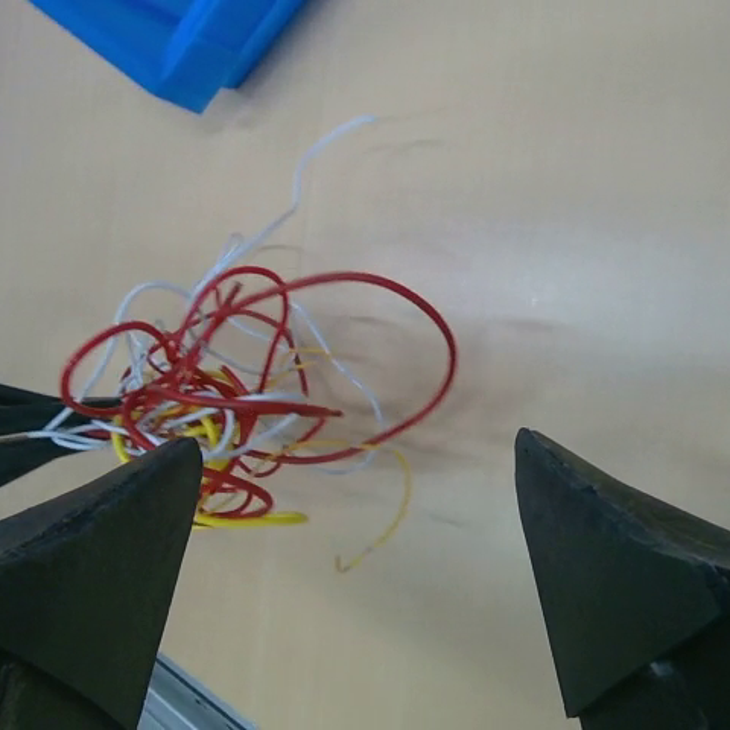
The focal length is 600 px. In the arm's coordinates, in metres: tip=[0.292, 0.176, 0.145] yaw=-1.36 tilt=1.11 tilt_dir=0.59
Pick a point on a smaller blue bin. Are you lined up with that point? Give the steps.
Smaller blue bin: pixel (186, 49)
Going straight down, the gripper lands at: (543, 440)
Offset right in the image ≈ -0.153 m
Offset up in the image ≈ 0.199 m
Image right, in the arm's axes = (cos(yaw), sin(yaw)) = (cos(-1.36), sin(-1.36)) = (0.209, -0.978)
Image up, in the arm's axes = (-sin(yaw), cos(yaw)) = (0.978, 0.209)
Move = offset right · image right + offset up · image up = -0.153 · (0.209, -0.978) + 0.199 · (0.978, 0.209) = (0.163, 0.191) m
Target = tip + move = (0.292, 0.176) + (0.163, 0.191) = (0.455, 0.367) m
Distance to move = √(0.163² + 0.191²) = 0.251 m
Lined up (within 0.02 m)? 0.251 ≥ 0.02, so no
